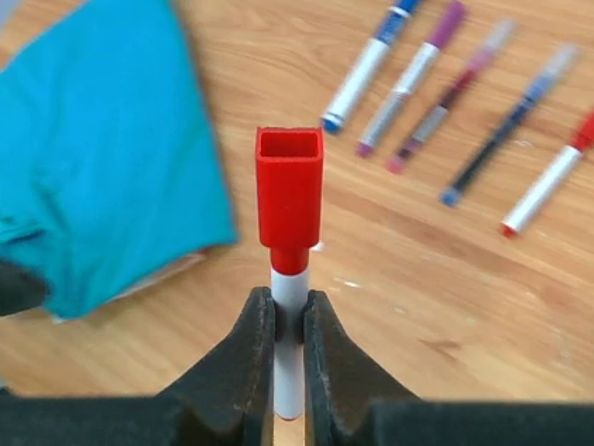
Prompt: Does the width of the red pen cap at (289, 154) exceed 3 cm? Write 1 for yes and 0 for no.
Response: 0

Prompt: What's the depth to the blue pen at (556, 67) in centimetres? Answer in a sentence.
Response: Its depth is about 37.7 cm.

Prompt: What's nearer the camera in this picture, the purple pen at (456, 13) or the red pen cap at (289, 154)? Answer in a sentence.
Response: The red pen cap is the nearer one.

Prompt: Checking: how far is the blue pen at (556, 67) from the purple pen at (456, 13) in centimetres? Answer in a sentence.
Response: I get 8.7 cm.

